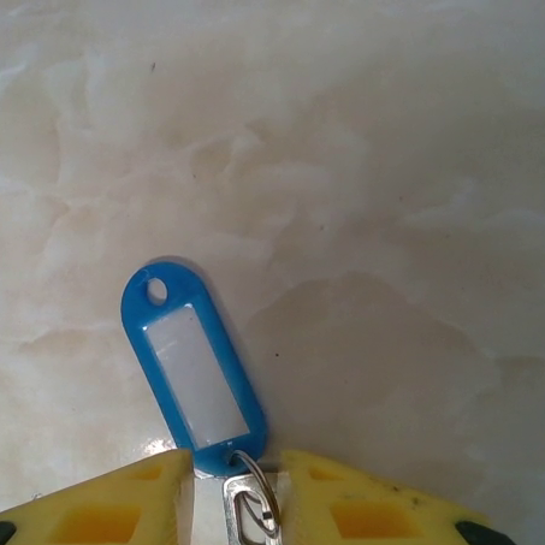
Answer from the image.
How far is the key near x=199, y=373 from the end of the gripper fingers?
2.2 cm.
